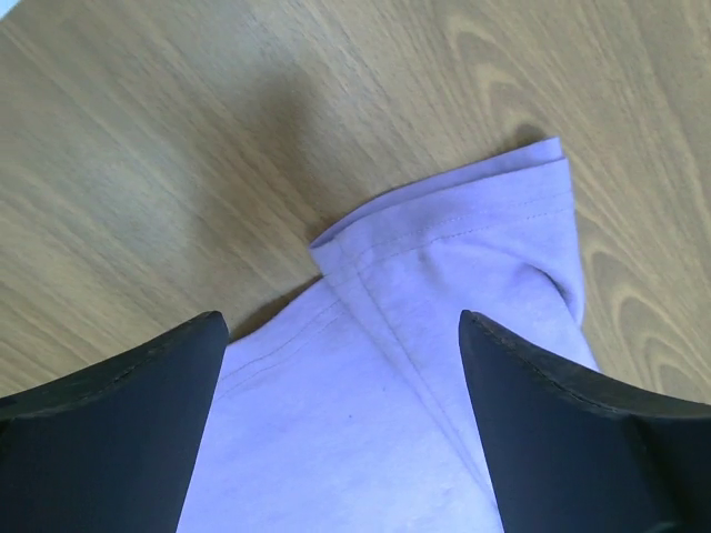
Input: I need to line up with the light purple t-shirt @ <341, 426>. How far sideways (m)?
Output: left: 0.003 meters
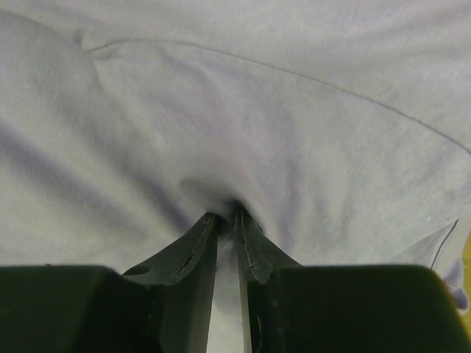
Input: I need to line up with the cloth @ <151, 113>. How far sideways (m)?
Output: left: 0.036 meters
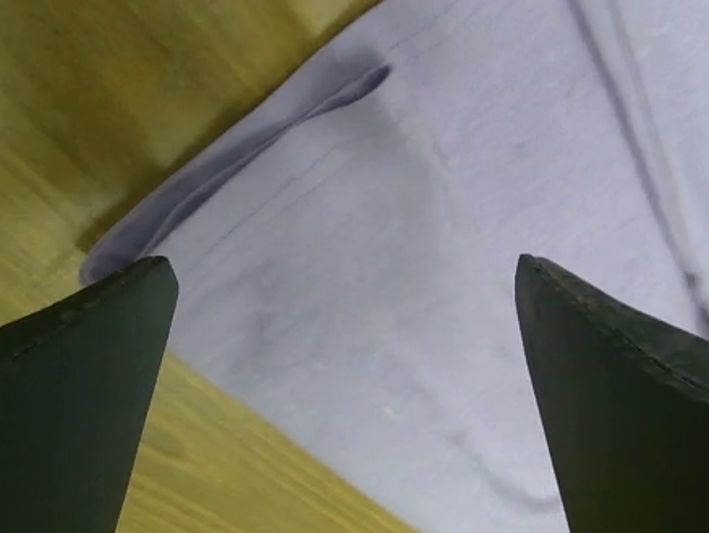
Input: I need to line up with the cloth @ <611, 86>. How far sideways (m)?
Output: right: 0.090 meters
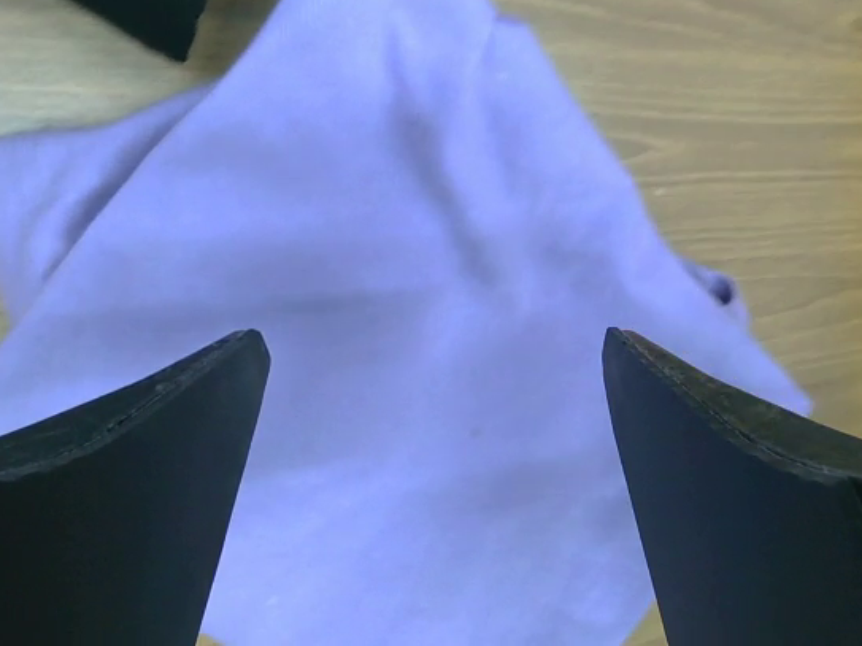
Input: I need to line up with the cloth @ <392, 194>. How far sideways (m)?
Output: left: 0.017 meters
